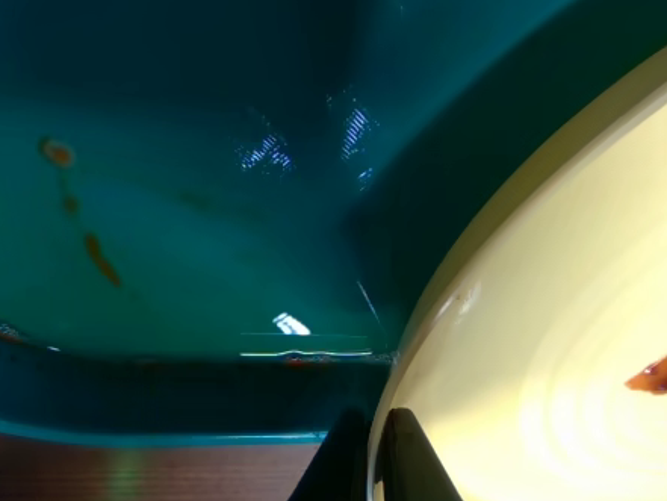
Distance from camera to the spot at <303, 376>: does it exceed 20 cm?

no

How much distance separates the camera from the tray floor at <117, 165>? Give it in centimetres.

roughly 8.0 cm

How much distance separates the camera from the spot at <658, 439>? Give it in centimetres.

roughly 11.7 cm

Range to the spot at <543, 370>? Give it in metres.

roughly 0.099 m

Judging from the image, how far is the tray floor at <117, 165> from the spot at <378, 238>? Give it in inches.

roughly 1.8 in

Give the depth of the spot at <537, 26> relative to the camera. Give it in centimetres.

roughly 6.8 cm

